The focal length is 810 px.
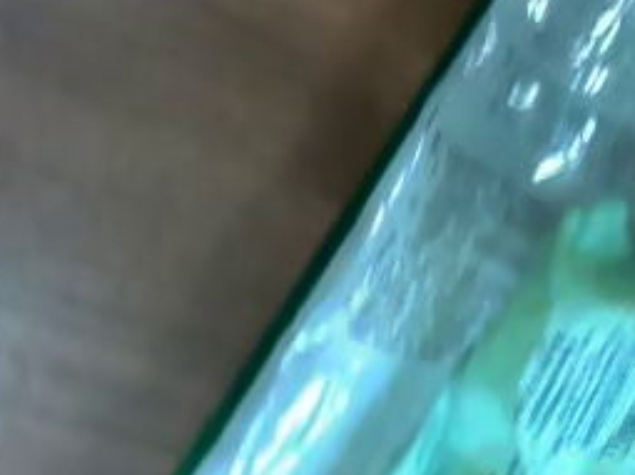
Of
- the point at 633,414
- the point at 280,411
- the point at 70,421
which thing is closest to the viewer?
the point at 633,414

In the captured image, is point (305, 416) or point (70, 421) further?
point (70, 421)

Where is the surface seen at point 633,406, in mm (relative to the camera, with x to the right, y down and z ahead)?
(52, 28, 126)

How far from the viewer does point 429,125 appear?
0.441ft

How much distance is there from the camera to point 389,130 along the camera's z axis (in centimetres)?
15.0

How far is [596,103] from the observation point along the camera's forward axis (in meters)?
0.133

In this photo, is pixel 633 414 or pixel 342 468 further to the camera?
pixel 342 468

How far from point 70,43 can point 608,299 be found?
3.91 inches

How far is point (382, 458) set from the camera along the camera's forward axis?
0.520 feet

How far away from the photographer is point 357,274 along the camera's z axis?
14.1 centimetres

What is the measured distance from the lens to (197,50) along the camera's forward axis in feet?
0.484

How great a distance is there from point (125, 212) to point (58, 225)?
0.040 feet

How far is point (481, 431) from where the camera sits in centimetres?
13.6

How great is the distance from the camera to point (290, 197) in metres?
0.156

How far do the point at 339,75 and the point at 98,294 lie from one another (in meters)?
0.062

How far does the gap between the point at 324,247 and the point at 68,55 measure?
0.054 m

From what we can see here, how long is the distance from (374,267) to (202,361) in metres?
0.047

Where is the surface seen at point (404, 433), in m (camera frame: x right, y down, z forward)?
(0.017, 0.039, 0.157)

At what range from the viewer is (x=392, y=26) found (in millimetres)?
144

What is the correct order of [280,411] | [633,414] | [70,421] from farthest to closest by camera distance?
[70,421], [280,411], [633,414]

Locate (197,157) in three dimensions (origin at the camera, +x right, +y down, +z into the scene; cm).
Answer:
(-2.1, -1.4, 15.4)

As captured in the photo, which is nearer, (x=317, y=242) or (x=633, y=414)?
(x=633, y=414)

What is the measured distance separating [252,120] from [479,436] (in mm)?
69
